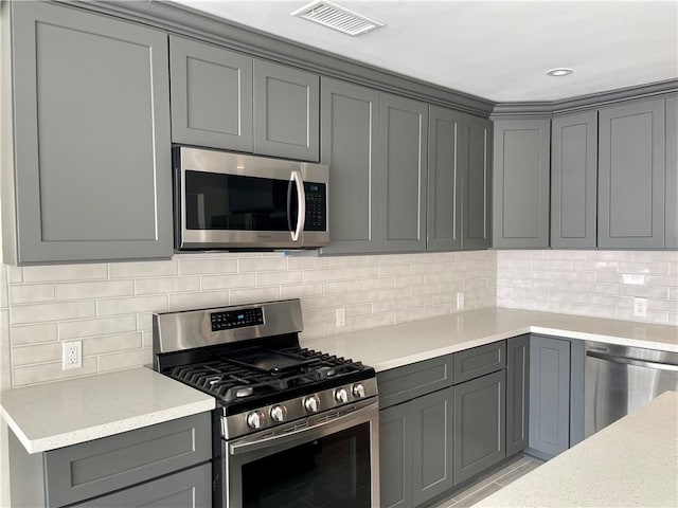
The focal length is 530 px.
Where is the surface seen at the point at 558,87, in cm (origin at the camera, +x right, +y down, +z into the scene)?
(136, -103, 329)

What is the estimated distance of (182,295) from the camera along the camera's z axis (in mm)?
2469

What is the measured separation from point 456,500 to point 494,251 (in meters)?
1.99

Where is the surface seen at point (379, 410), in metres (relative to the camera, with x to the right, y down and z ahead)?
(0.19, 0.74, 2.50)

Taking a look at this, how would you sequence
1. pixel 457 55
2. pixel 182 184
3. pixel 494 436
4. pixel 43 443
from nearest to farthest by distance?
1. pixel 43 443
2. pixel 182 184
3. pixel 457 55
4. pixel 494 436

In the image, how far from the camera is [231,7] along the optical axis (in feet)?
6.84

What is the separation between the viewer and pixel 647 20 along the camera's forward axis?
2240 millimetres

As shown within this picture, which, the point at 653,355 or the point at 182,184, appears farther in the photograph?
the point at 653,355

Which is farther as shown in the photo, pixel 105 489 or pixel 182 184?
pixel 182 184

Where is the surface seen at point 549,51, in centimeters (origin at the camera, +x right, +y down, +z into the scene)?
(103, -100, 261)

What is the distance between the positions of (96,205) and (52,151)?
0.23 m

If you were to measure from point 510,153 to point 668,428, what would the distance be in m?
2.48

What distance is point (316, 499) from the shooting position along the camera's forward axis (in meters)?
2.12

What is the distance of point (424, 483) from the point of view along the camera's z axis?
2.75m

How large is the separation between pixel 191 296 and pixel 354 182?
3.37 feet

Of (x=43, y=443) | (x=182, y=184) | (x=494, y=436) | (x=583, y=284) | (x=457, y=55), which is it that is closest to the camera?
(x=43, y=443)

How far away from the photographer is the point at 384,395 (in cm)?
251

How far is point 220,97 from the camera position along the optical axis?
7.34 ft

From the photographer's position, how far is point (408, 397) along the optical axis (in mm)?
2639

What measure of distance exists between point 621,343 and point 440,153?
1535 millimetres

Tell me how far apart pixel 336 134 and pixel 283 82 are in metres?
0.40

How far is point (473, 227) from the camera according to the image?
360cm

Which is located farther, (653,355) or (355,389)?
(653,355)
